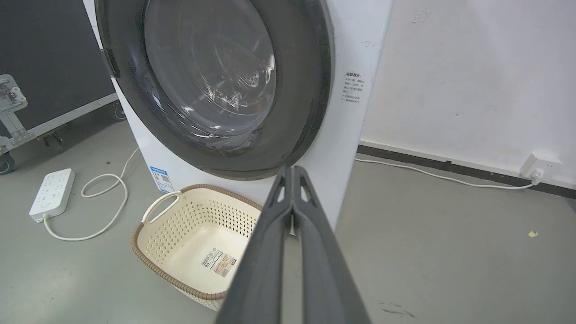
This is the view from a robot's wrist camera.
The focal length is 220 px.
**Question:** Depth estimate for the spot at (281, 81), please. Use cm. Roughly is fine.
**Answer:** Close to 36 cm.

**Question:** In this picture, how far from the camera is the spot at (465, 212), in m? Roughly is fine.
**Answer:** 0.75 m or so.

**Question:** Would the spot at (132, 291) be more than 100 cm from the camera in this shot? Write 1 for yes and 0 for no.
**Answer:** 0

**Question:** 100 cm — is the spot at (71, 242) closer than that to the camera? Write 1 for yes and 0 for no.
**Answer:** 1

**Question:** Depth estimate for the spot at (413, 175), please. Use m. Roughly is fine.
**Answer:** About 0.90 m from the camera.

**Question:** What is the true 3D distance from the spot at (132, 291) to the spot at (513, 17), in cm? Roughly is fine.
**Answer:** Straight line: 128 cm.

